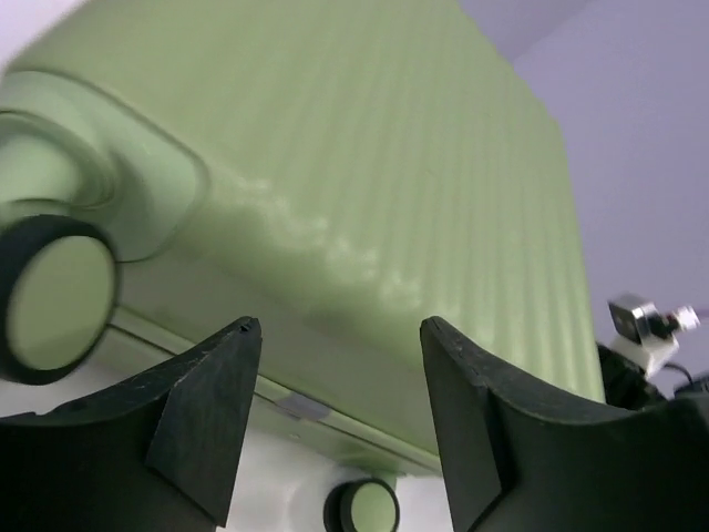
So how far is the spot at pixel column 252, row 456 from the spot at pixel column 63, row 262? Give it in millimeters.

297 millimeters.

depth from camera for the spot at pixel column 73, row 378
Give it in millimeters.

309 millimeters.

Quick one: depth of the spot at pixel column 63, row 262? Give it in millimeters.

126 millimeters.

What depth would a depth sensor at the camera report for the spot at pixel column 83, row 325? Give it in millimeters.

135 millimeters.

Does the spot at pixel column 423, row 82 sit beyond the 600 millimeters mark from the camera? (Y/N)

N.

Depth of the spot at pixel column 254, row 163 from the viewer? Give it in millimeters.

176 millimeters.

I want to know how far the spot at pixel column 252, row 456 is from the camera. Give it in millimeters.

374 millimeters.

